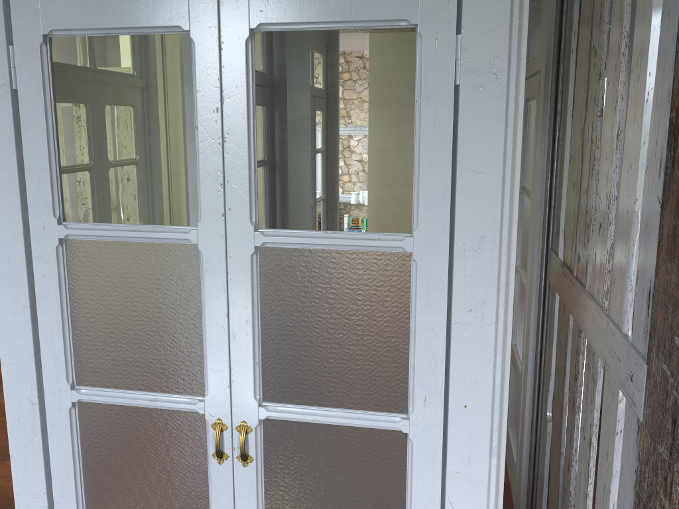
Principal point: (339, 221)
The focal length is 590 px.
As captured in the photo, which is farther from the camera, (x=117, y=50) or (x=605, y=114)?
(x=605, y=114)

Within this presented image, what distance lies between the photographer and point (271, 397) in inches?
56.3

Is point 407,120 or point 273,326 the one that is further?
point 273,326

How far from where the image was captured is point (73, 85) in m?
1.39

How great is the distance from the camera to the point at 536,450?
92.5 inches

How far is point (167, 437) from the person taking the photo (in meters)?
1.50

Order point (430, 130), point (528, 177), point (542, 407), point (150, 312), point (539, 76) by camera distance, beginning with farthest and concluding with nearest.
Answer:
1. point (528, 177)
2. point (539, 76)
3. point (542, 407)
4. point (150, 312)
5. point (430, 130)

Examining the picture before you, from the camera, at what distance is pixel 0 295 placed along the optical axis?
1.49 m

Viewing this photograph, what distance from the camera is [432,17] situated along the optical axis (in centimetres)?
121

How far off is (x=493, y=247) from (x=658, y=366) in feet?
1.23

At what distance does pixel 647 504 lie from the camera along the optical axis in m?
1.12

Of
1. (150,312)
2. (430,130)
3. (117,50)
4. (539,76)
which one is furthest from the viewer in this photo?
(539,76)

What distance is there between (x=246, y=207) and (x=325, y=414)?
0.53 m

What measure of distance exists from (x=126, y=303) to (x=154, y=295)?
80 mm

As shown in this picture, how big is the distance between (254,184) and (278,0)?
40 centimetres

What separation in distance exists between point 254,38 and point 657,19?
84cm

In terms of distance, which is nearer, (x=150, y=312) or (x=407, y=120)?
(x=407, y=120)

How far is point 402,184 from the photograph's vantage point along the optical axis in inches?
50.7

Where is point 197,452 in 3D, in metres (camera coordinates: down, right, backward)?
(0.59, -0.36, -1.49)

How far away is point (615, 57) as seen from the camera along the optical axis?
1.45 metres

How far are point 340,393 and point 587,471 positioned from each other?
0.75m

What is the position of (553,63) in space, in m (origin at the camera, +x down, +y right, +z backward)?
(-0.58, 0.78, -2.15)

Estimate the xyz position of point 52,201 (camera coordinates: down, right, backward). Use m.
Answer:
(-0.05, -0.70, -1.43)
